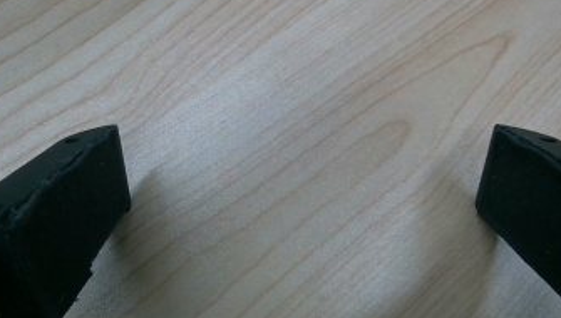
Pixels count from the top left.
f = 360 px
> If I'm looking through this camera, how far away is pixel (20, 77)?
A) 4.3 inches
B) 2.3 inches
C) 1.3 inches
A
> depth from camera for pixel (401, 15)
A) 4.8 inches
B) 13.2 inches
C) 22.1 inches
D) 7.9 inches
A
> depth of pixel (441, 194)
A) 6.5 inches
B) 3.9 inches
B
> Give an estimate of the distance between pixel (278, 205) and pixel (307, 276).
0.8 inches
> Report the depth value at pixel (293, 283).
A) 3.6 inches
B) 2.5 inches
A
